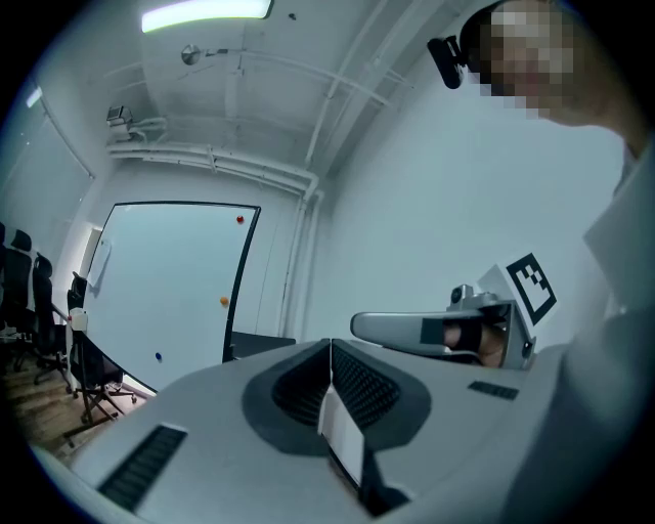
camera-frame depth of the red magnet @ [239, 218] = 0.586 m
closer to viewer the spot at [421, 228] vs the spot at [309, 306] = the spot at [421, 228]
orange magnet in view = yep
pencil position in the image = not visible
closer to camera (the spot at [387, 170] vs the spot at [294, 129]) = the spot at [387, 170]
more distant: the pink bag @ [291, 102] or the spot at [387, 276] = no pink bag in view
